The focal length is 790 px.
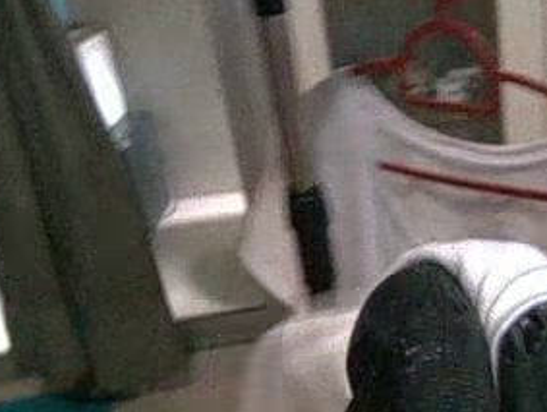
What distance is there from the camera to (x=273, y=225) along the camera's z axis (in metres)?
0.590

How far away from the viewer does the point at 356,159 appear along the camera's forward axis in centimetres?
57.6

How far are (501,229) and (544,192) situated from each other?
47 millimetres

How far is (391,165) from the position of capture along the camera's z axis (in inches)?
22.14

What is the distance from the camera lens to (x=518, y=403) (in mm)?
69

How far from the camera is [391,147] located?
55.9 centimetres

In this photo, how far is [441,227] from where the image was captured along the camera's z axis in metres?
0.551

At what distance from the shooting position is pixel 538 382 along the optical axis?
7.0cm

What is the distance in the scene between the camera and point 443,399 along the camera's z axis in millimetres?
65

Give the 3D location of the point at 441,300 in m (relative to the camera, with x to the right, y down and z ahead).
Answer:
(0.017, 0.010, 0.079)

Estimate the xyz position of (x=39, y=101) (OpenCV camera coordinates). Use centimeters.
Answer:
(-35.1, -15.8, 130.5)

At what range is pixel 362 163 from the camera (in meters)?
0.575

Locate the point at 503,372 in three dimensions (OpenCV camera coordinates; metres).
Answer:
(0.022, 0.016, 0.074)
